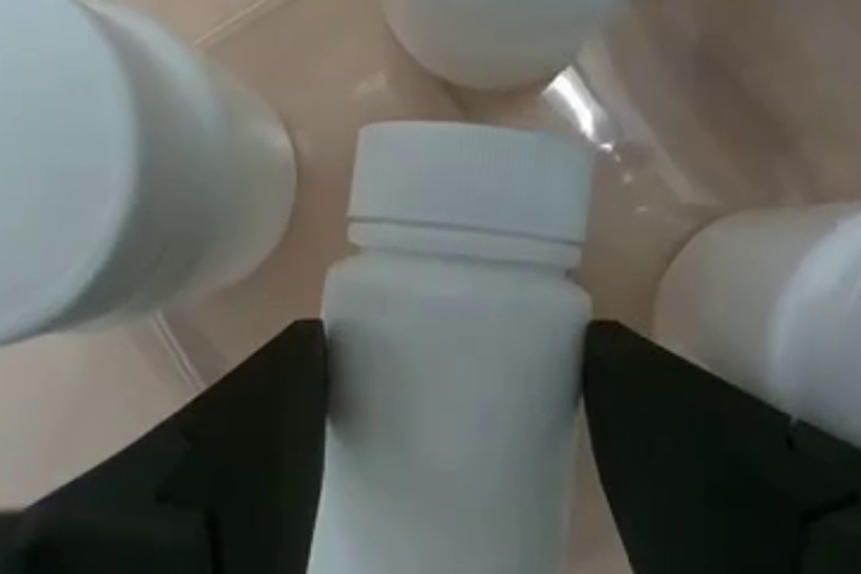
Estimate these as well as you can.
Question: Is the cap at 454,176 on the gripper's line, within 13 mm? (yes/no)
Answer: no

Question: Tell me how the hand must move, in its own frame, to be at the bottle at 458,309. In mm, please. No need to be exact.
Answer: left: 1 mm, then up: 9 mm, then back: 4 mm

